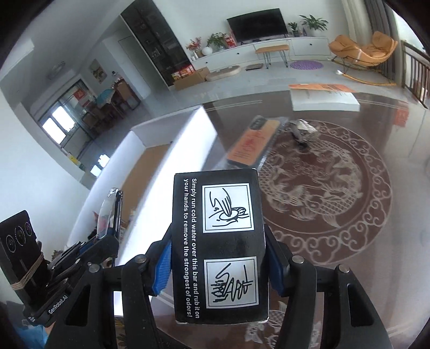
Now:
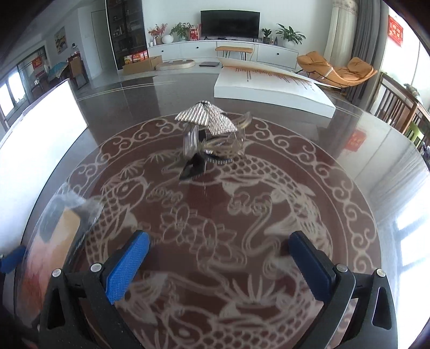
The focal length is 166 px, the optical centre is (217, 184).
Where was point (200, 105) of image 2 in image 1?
[301, 122]
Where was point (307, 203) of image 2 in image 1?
[347, 156]
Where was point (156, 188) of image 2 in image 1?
[287, 157]
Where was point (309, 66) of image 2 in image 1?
[341, 52]
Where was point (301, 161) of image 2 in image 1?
[343, 139]
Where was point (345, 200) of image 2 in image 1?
[365, 153]
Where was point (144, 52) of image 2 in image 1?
[190, 67]
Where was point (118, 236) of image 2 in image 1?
[278, 177]
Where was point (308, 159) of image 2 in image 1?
[346, 138]
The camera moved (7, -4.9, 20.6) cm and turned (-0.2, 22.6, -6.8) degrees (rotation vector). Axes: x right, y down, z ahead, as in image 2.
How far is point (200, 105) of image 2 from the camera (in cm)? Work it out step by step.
Same point in image 1: (301, 122)
Lens distortion: too large to triangulate
Estimated depth: about 11.5 cm
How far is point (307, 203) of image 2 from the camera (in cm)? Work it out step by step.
Same point in image 1: (347, 156)
Lens distortion: too large to triangulate
Estimated depth: about 12.7 cm
